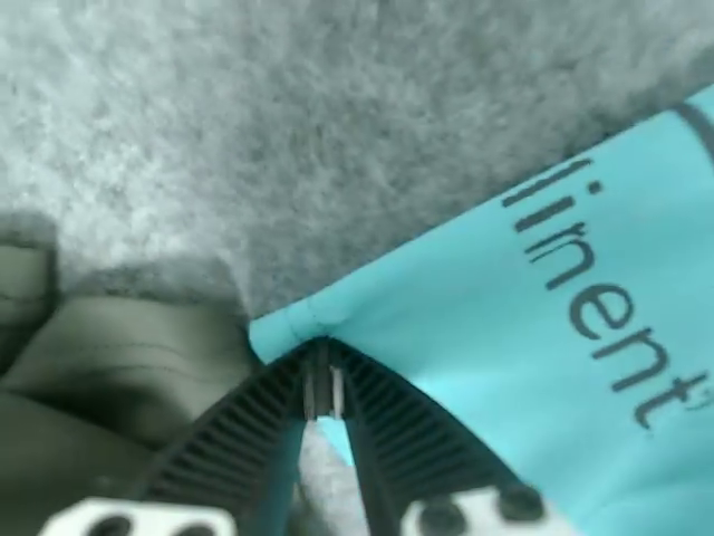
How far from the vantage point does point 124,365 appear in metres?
0.116

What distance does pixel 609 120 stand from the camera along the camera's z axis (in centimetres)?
10.5

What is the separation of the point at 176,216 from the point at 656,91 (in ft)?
0.343

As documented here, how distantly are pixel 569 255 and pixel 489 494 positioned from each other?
0.054 meters

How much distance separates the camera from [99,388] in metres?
0.117

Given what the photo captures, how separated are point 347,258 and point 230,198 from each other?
2.9 cm

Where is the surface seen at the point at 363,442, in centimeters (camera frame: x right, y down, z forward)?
(0.2, 3.3, 9.5)

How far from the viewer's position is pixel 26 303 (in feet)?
0.365

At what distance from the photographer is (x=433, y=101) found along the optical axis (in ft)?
0.342

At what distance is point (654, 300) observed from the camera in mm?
108

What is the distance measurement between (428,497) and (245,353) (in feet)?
0.191

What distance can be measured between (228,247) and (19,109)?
0.167 ft

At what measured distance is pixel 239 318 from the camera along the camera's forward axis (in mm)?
121

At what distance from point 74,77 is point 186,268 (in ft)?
0.149

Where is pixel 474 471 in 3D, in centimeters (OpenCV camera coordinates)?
(2.0, 3.4, 8.5)

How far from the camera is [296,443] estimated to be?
107mm

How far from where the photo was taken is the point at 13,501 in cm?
9.8

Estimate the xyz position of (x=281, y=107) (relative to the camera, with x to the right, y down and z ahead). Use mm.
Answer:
(-15, -34, 105)
